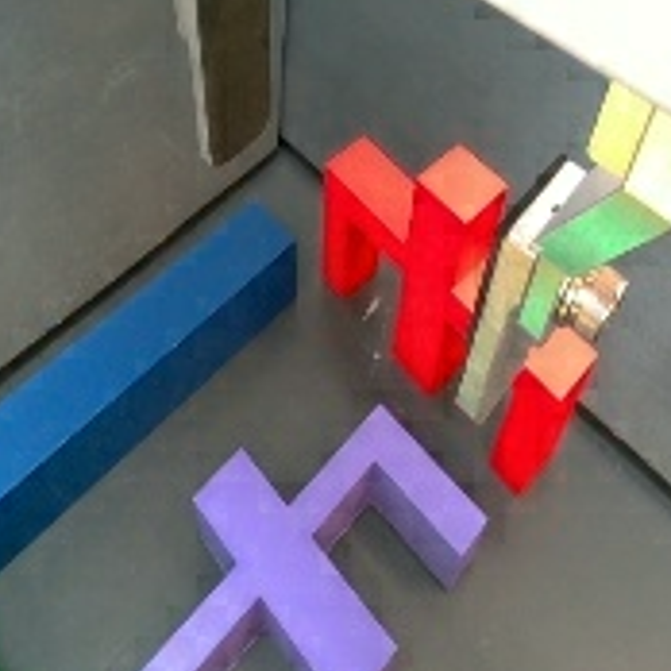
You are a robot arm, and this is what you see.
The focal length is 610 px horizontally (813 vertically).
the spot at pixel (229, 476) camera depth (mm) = 280
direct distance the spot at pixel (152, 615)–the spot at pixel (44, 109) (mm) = 221
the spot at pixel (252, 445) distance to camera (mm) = 324
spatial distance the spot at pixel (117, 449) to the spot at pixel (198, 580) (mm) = 69
